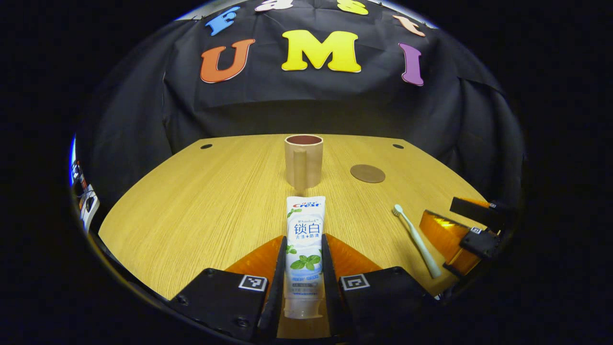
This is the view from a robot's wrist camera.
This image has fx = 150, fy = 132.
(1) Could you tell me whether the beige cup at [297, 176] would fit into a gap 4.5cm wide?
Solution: nope
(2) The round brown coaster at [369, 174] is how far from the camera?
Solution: 33.0cm
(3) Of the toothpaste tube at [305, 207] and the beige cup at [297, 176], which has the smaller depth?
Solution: the toothpaste tube
